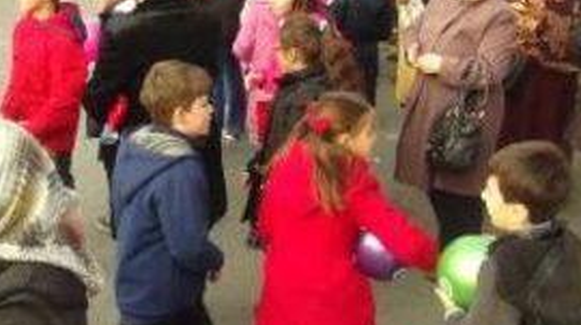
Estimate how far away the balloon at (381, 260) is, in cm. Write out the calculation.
Endpoints: (359, 236), (395, 276)
Real size: about 17.4 cm
Apparent size = sqrt((395 - 359)^2 + (276 - 236)^2) = 54 px
Focal length: about 1110 px
Distance from the camera = focal length * real size / apparent size = 1110 * 17.4 / 54 = 357.7 cm
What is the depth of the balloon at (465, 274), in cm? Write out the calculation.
Endpoints: (484, 233), (458, 307)
Real size: about 23.2 cm
Apparent size = sqrt((484 - 458)^2 + (307 - 233)^2) = 78 px
Distance from the camera = focal length * real size / apparent size = 1110 * 23.2 / 78 = 330.2 cm
